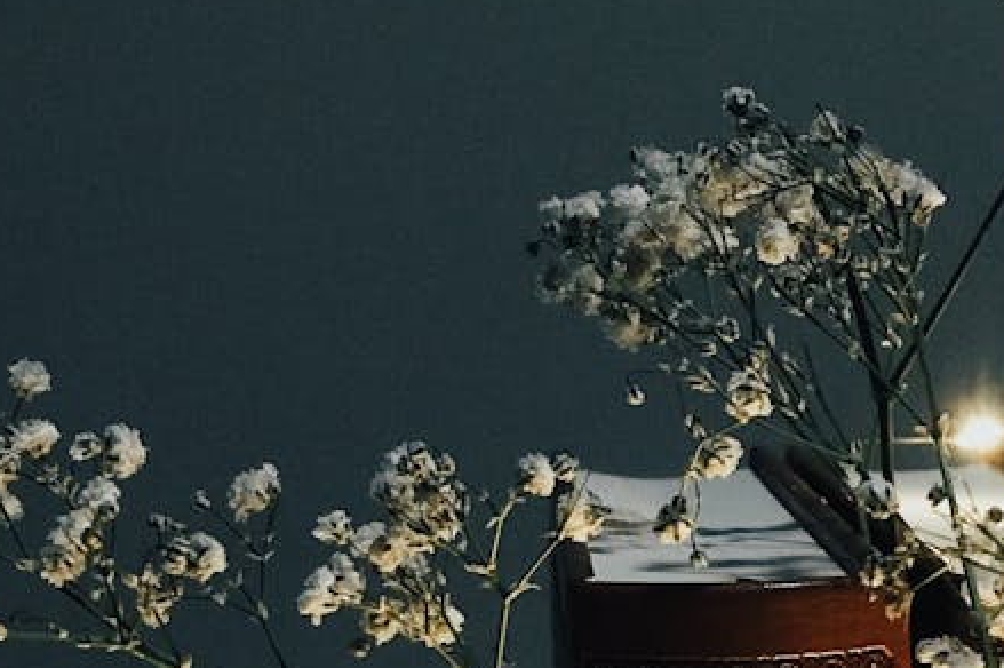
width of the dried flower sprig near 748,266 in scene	0.053 m
